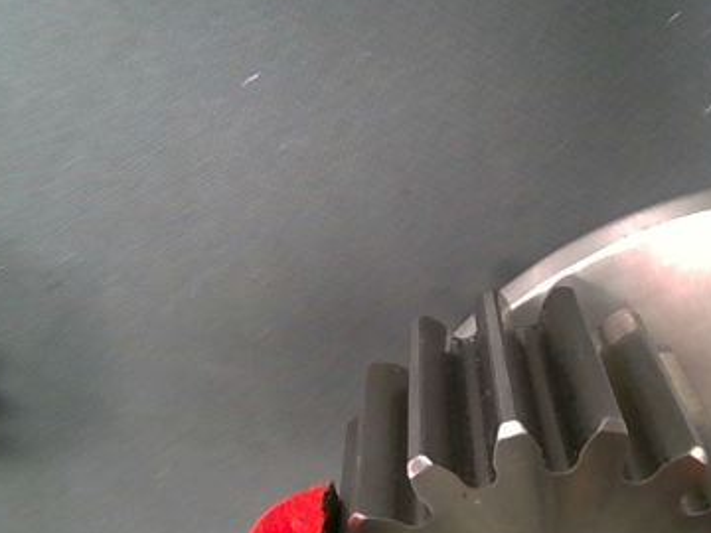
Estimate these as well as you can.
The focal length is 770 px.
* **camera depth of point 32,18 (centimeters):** 11.0
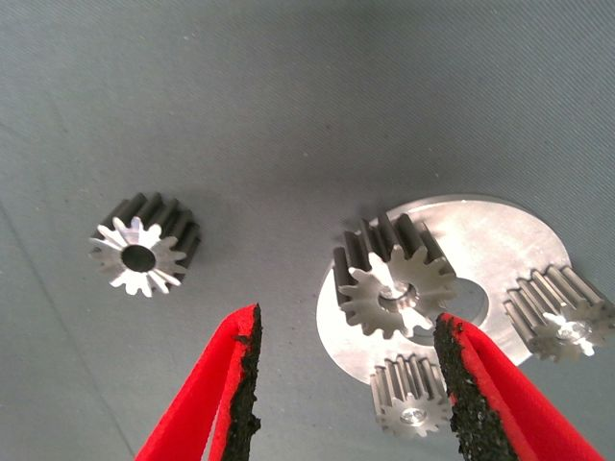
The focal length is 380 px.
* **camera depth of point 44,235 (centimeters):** 18.9
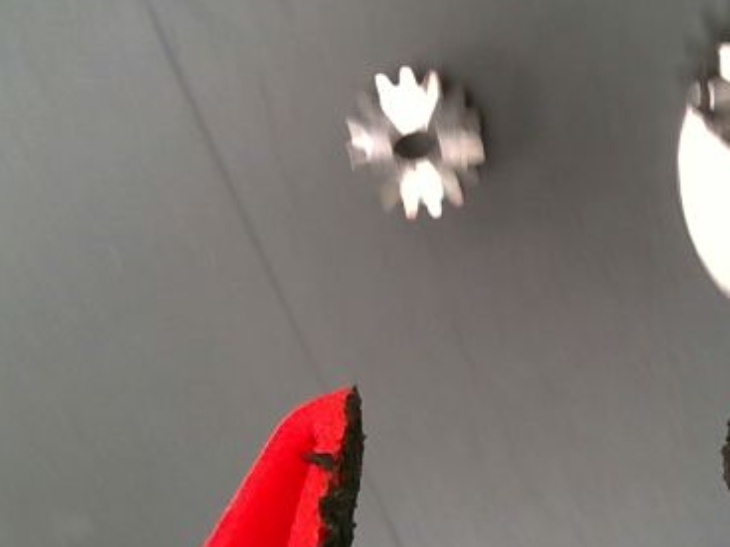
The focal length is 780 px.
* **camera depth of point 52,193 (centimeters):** 29.9
